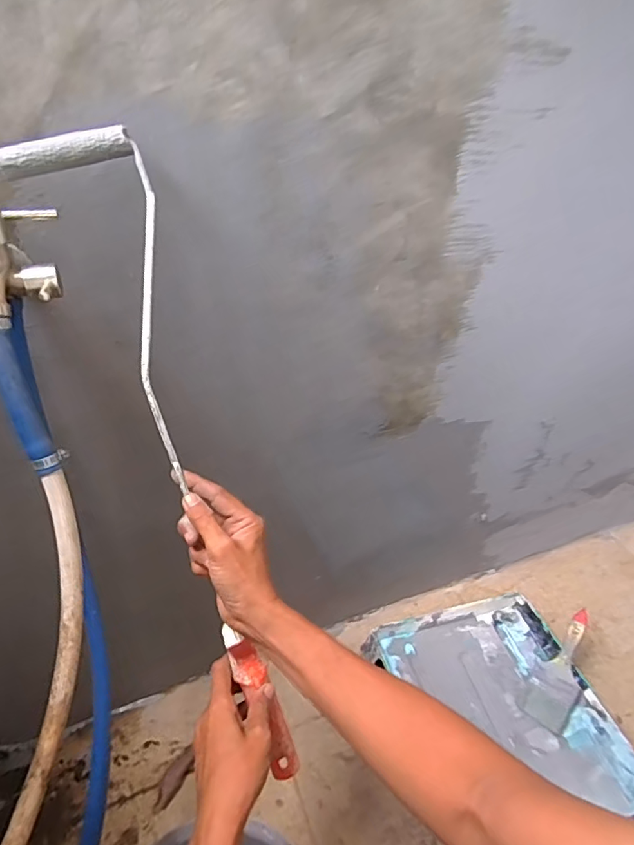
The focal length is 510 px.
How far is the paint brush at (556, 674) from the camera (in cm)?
80.9
